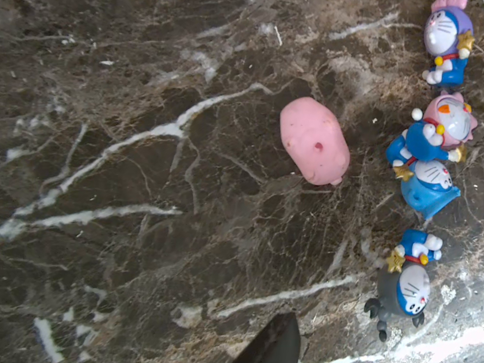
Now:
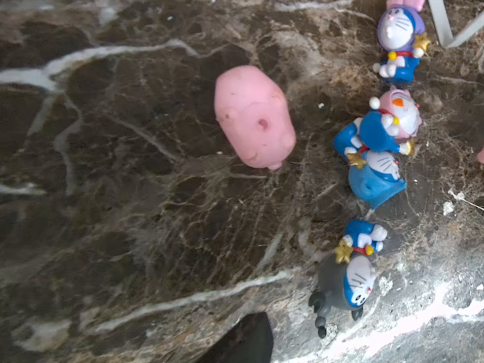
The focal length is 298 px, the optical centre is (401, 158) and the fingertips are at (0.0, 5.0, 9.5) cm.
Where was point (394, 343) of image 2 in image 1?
[461, 353]
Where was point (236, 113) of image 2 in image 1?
[295, 141]
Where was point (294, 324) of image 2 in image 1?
[361, 325]
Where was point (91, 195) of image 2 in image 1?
[208, 213]
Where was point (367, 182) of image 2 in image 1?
[415, 193]
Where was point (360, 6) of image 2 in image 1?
[407, 17]
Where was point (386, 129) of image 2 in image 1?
[428, 139]
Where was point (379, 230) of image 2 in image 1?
[433, 240]
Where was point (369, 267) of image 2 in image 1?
[423, 277]
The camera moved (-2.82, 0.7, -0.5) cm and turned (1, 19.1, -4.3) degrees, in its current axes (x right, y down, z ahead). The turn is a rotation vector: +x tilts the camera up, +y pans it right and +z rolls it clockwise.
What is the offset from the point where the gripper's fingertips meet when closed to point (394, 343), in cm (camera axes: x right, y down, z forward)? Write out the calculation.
In image 1: (461, 353)
Lens distortion: small
Without the rotation = (461, 353) rotated by (-1, -19.1, 4.3) degrees = (346, 360)
Shift in x = 346 - 394 = -48 px
Pixels from centre = 346 - 401 = -55 px
Depth = (focal length · move right - pixels from centre · move ahead) / shift = (298 · (-2.82) - (-55) · (-0.5)) / (-48) = (-840.36 - 27.5) / (-48) = -867.86 / (-48) = 18.1 cm
Right of the camera ≈ -0.4 cm
Down from the camera ≈ 10.5 cm
From the fingertips = (right, down, depth) - fingertips = (-0.4, 10.5, 18.1) - (0.0, 5.0, 9.5) = (-0.4, 5.5, 8.6) cm
Between the fingers? no
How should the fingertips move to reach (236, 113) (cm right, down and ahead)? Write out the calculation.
In image 1: (295, 141)
Lens distortion: small
Without the rotation = (295, 141) rotated by (-1, -19.1, 4.3) degrees = (165, 130)
Shift in x = 165 - 236 = -71 px
Pixels from centre = 165 - 401 = -236 px
Depth = (focal length · move right - pixels from centre · move ahead) / shift = (298 · (-2.82) - (-236) · (-0.5)) / (-71) = (-840.36 - 118) / (-71) = -958.36 / (-71) = 13.5 cm
Right of the camera = (x - centre x) · depth / focal length = (236 - 401) · 13.5 / 298 = -7.5 cm
Down from the camera = (y - centre y) · depth / focal length = (113 - 158) · 13.5 / 298 = -2.0 cm
From the fingertips = (right, down, depth) - fingertips = (-7.5, -2.0, 13.5) - (0.0, 5.0, 9.5) = (-7.5, -7.0, 4.0) cm
Between the fingers? no
